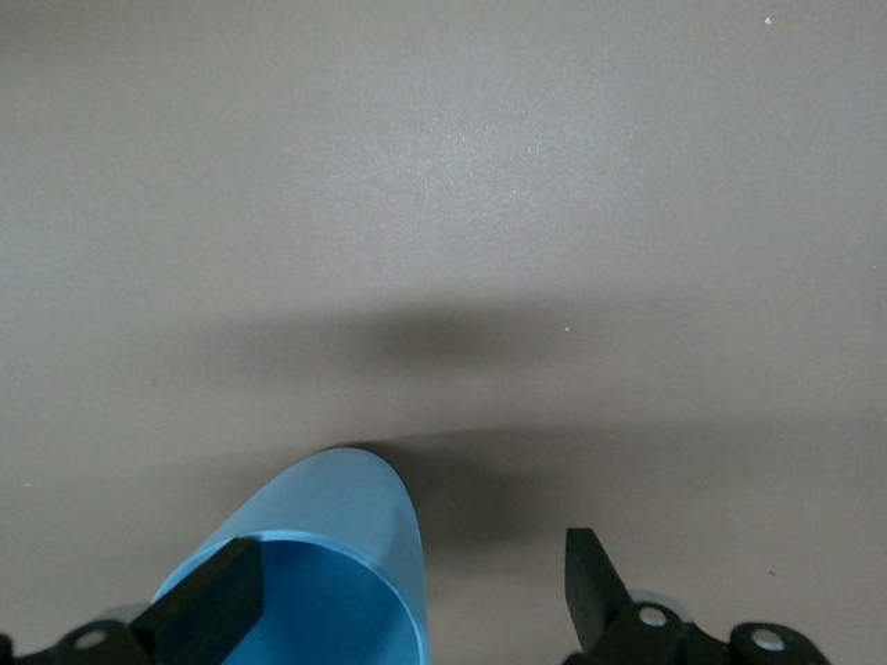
The end effector points straight at the blue cup after shifting 2.3 centimeters left and 0.7 centimeters up.
